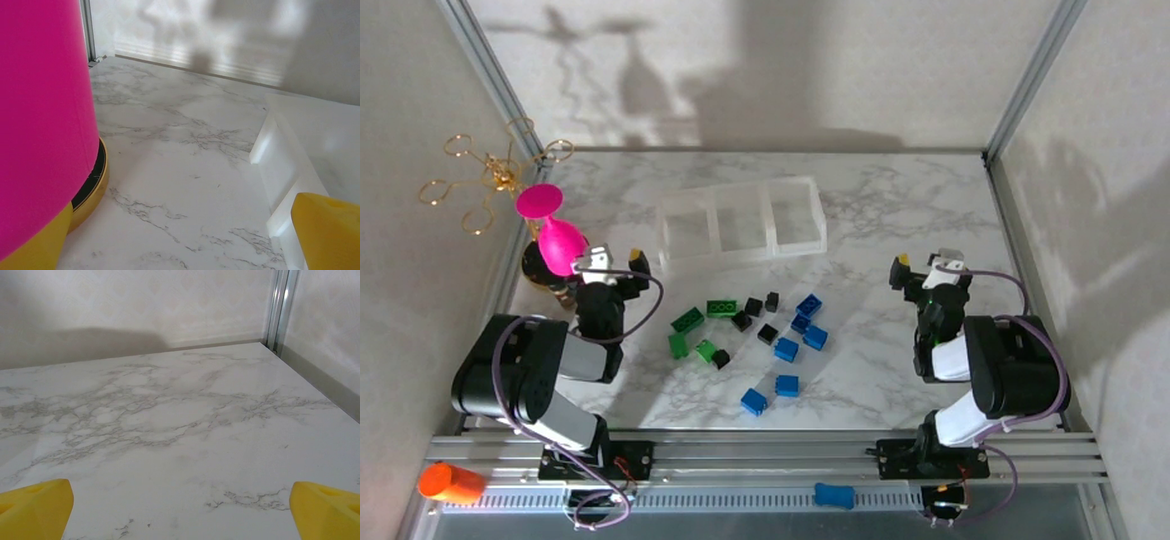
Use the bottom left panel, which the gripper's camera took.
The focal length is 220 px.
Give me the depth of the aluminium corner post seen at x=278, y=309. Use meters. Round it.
I'd estimate 0.45 meters.
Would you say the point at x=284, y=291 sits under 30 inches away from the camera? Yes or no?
yes
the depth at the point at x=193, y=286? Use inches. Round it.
It's about 16 inches away.
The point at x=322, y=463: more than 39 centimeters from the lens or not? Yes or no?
no
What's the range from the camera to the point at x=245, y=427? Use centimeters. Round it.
Looks like 27 centimeters.
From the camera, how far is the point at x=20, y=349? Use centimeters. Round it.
That's 43 centimeters.
